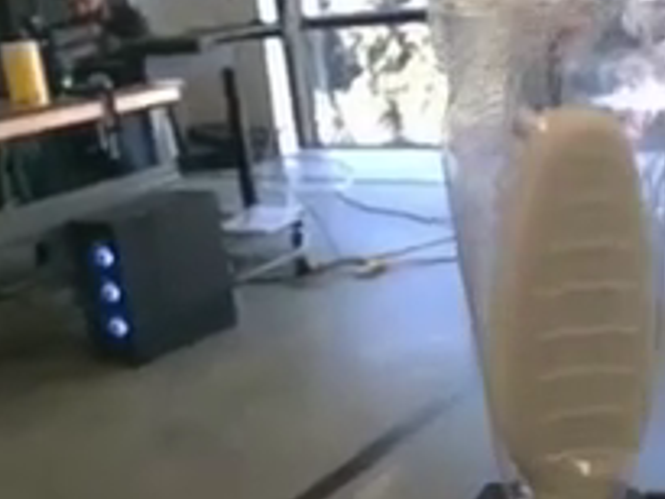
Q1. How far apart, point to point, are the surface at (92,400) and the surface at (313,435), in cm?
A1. 79 centimeters

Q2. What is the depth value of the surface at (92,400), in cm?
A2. 320 centimeters

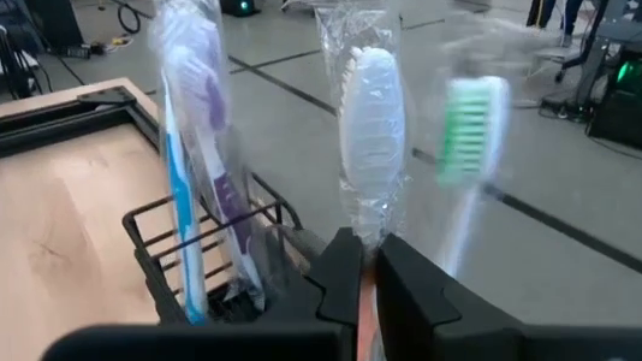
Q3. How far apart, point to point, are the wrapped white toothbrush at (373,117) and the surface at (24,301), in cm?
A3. 31 centimeters

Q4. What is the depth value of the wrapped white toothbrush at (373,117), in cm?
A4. 9 centimeters

